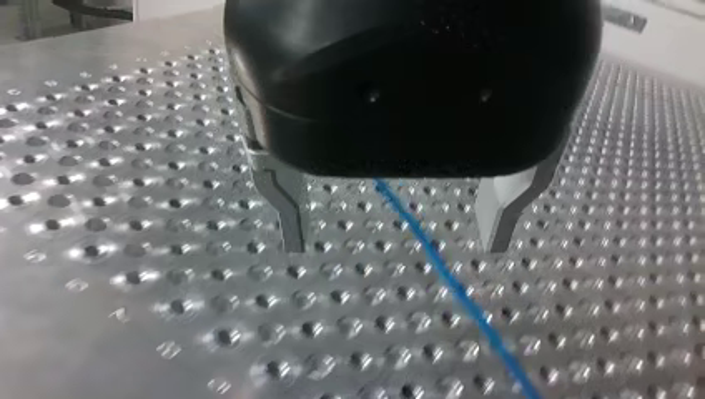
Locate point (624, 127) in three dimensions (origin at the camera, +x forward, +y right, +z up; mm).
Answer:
(428, 224, 74)

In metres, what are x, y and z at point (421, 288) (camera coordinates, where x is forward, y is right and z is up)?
(0.207, 0.026, -0.030)

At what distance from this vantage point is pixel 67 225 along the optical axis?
187 millimetres

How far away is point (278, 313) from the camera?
17.9 cm

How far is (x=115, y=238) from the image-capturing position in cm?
18.8

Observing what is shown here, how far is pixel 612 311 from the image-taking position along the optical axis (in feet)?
0.74

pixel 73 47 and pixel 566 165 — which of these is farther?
pixel 566 165

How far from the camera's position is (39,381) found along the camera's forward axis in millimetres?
139

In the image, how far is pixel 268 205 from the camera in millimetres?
226

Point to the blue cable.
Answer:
[433, 253]

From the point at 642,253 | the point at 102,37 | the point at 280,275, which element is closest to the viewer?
the point at 280,275

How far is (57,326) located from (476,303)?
15.0 centimetres

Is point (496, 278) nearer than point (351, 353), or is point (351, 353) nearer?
point (351, 353)

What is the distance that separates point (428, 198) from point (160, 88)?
162 millimetres

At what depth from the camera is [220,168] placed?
0.785 ft

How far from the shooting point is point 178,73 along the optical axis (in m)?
0.31

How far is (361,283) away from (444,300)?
3.5 centimetres
